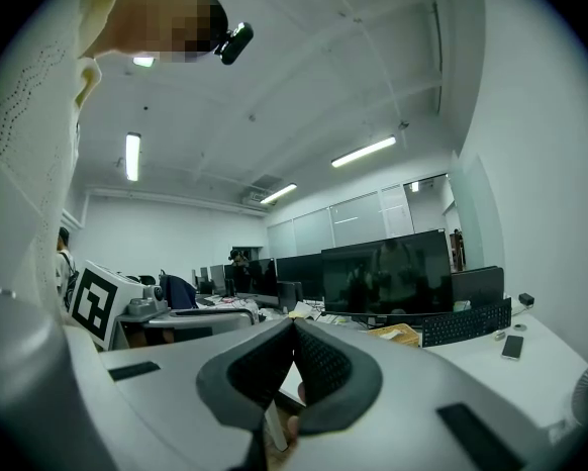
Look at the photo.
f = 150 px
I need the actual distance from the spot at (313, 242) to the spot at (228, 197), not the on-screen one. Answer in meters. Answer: 2.733 meters
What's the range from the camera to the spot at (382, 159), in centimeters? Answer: 270.7 centimeters
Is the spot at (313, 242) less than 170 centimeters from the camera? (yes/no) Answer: no
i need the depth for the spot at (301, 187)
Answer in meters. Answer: 3.969 meters
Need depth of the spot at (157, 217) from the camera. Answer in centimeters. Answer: 293.3 centimeters
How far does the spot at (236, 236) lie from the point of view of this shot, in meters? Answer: 4.313 meters
